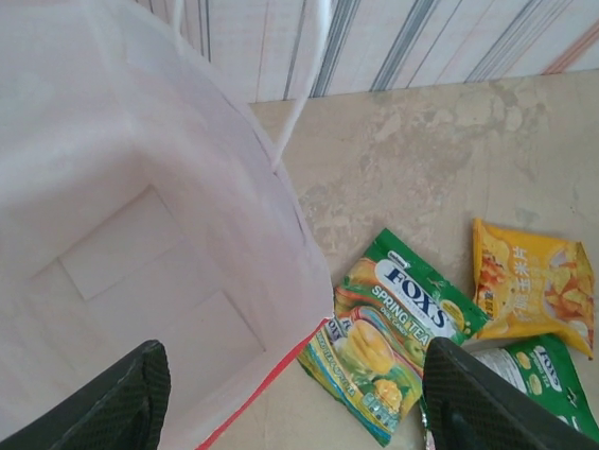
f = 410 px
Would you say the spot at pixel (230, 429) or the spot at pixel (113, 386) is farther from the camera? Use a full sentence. In terms of distance to the camera, between the spot at pixel (230, 429) and the spot at pixel (113, 386) the larger belongs to the spot at pixel (230, 429).
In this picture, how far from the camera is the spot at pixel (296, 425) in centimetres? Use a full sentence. The camera is separated from the spot at pixel (296, 425) by 38.5 cm.
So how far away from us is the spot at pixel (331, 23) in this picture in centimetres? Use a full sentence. From the viewpoint of this photo, the spot at pixel (331, 23) is 39.4 cm away.
